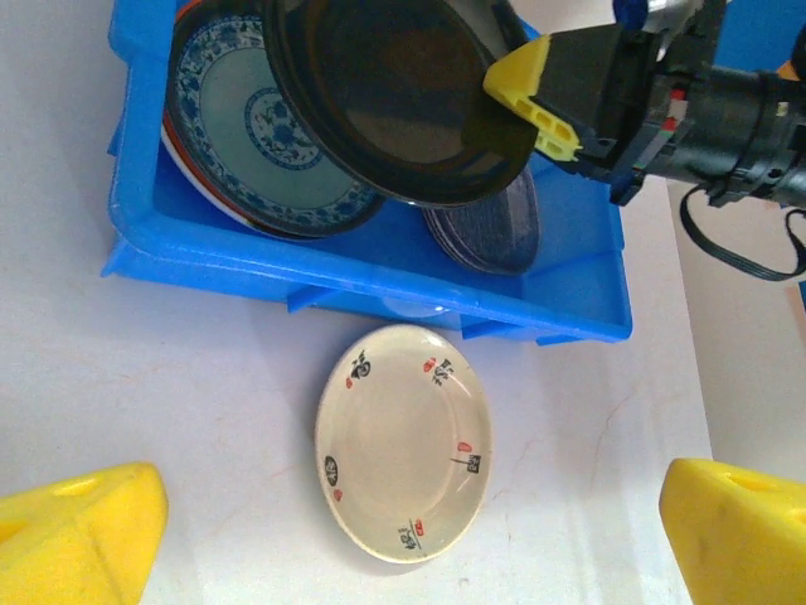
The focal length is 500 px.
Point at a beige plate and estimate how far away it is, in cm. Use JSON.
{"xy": [404, 434], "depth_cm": 33.7}
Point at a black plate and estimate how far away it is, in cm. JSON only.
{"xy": [382, 76], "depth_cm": 24.3}
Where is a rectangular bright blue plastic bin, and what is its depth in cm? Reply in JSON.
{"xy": [384, 270], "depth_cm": 23.1}
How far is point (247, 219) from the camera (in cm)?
26.6
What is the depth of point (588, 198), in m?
0.423
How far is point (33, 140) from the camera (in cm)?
23.5
